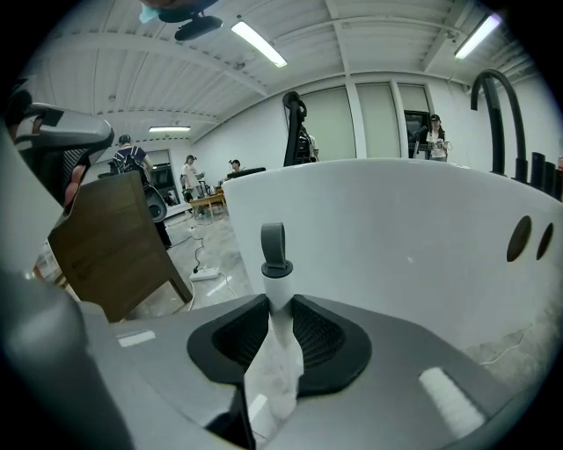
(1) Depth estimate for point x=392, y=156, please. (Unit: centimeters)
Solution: 207.2 cm
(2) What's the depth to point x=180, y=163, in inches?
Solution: 151.3 in
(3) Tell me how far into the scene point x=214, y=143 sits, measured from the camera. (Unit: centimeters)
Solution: 378.7 cm
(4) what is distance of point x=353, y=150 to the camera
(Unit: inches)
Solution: 95.8 in
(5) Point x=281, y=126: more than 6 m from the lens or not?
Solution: no
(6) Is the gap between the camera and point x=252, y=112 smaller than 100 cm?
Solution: no
